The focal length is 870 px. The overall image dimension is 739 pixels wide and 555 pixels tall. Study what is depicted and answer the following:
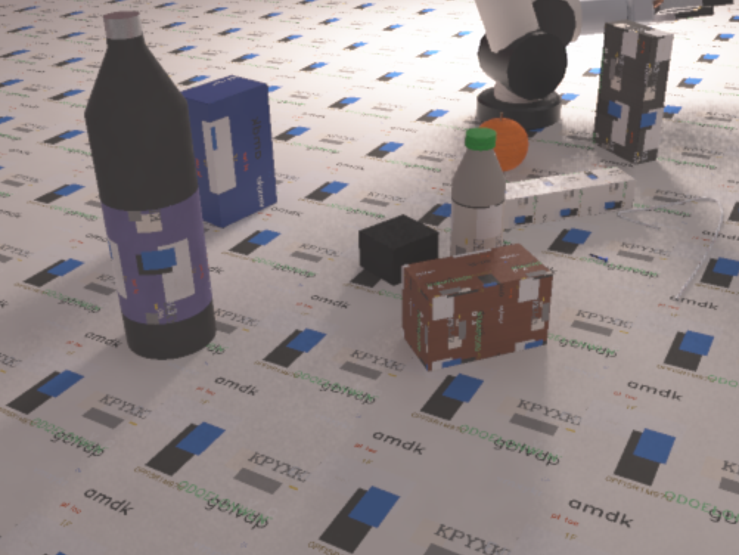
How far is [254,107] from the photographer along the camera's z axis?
3.390 ft

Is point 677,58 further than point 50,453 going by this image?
Yes

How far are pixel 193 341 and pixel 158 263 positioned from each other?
9.3cm

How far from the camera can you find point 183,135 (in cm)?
73.4

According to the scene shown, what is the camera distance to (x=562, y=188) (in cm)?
103.8

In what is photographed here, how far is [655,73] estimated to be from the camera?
3.723ft

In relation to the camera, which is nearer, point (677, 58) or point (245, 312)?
point (245, 312)

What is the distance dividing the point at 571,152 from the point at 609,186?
20.1 cm

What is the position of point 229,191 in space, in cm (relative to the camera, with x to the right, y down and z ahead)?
(-17.0, -10.5, 104.4)

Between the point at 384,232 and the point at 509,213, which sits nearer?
the point at 384,232

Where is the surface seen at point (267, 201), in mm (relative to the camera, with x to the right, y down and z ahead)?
(-130, -97, 1101)

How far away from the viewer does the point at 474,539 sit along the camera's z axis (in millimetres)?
616

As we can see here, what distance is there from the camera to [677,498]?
0.648 m

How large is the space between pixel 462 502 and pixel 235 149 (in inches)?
21.60

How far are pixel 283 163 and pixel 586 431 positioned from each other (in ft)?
2.181

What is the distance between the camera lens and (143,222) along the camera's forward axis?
743 mm

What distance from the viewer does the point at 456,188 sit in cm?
86.4
